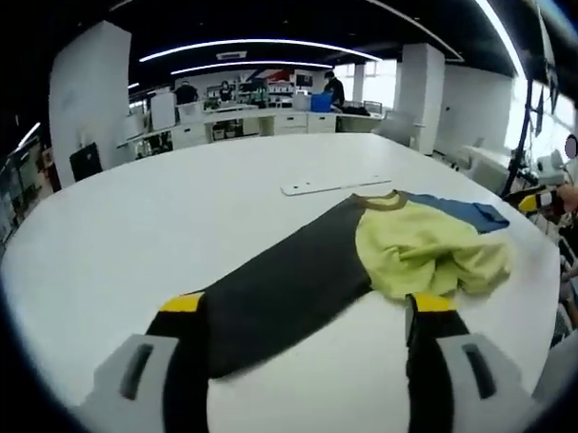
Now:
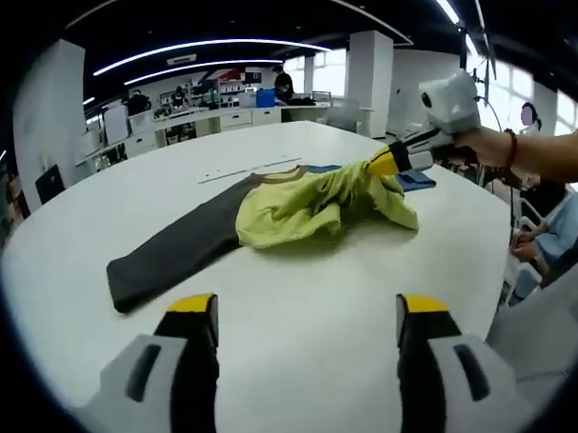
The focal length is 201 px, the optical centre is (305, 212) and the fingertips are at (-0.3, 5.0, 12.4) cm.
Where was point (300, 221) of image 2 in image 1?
[434, 268]
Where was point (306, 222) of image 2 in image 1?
[436, 268]
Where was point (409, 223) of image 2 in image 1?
[505, 270]
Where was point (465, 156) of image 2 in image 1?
[555, 206]
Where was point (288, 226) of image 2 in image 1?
[422, 272]
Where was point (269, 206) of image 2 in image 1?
[397, 244]
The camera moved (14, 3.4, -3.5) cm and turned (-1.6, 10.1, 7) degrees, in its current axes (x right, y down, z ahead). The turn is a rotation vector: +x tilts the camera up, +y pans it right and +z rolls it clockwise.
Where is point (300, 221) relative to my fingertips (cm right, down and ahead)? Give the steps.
Same point in image 1: (434, 268)
Lens distortion: too large to triangulate
Depth by eye ≈ 27.3 cm
Right of the camera = (x - centre x) * depth / focal length = (300 - 305) * 27.3 / 201 = -0.7 cm
Down from the camera = (y - centre y) * depth / focal length = (221 - 212) * 27.3 / 201 = 1.2 cm
Offset = (right, down, depth) - fingertips = (-0.7, 1.2, 27.3) - (-0.3, 5.0, 12.4) = (-0.4, -3.8, 14.9) cm
If I closed now, would that point be between the fingertips? no
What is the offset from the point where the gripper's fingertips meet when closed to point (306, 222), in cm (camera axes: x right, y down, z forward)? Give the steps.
Same point in image 1: (436, 268)
Lens distortion: too large to triangulate
Depth by eye ≈ 27.1 cm
Right of the camera = (x - centre x) * depth / focal length = (306 - 305) * 27.1 / 201 = 0.1 cm
Down from the camera = (y - centre y) * depth / focal length = (222 - 212) * 27.1 / 201 = 1.3 cm
Offset = (right, down, depth) - fingertips = (0.1, 1.3, 27.1) - (-0.3, 5.0, 12.4) = (0.4, -3.7, 14.7) cm
If I closed now, would that point be between the fingertips? no
